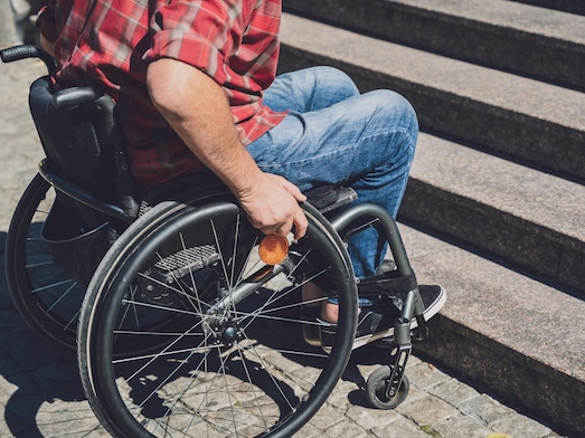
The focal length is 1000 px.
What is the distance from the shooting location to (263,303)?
3796 mm

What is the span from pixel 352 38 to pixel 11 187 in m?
1.93

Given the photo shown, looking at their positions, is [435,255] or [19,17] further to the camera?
[19,17]

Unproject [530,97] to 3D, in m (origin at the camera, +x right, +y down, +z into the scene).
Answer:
(1.04, -0.53, 4.36)

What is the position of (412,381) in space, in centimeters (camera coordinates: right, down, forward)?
(43, 58, 355)

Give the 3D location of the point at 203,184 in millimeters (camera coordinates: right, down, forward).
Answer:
(-254, -97, 2833)

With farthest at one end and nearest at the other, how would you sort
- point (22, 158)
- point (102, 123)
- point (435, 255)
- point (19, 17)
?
point (19, 17), point (22, 158), point (435, 255), point (102, 123)

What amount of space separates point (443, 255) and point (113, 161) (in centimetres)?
163

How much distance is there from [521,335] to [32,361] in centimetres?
174

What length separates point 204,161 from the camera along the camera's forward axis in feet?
8.76

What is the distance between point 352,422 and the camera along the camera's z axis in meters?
3.32

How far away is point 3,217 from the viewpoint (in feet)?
15.2

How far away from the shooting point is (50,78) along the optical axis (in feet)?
9.82

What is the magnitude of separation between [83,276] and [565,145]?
2118mm

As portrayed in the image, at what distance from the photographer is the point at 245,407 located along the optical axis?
3.39 m

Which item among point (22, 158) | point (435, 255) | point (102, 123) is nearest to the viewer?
point (102, 123)

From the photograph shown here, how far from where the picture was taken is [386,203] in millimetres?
3338

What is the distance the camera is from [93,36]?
2.74 metres

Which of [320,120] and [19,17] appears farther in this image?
[19,17]

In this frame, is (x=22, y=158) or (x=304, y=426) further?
(x=22, y=158)

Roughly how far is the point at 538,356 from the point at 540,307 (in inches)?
13.2

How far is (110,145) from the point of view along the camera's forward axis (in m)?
2.79

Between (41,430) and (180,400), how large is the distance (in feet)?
1.56
